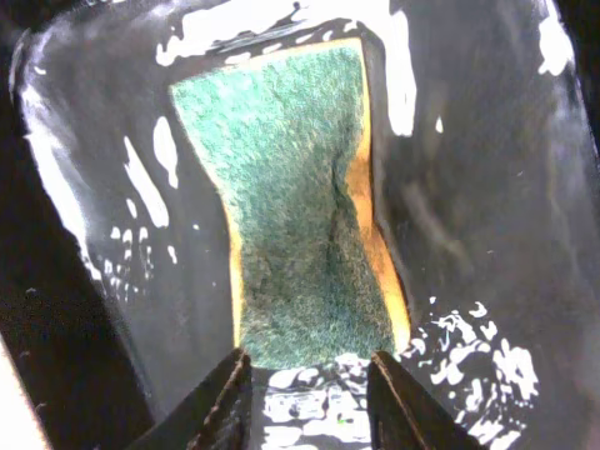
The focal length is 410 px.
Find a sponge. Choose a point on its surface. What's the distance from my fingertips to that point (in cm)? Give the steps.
Where the fingertips would meet: pixel (306, 372), depth: about 9.5 cm
Sponge: pixel (274, 111), depth: about 13.2 cm
Ahead = object depth - fingertip depth = 13.2 - 9.5 = 3.7 cm
Right of the fingertips: about -1.1 cm
Down from the fingertips: about -7.1 cm
Total distance = sqrt(ahead^2 + right^2 + down^2) = sqrt(3.7^2 + (-1.1)^2 + (-7.1)^2) = 8.1 cm
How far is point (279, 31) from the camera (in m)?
0.131
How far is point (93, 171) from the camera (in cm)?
14.1
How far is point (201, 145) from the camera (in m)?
0.137
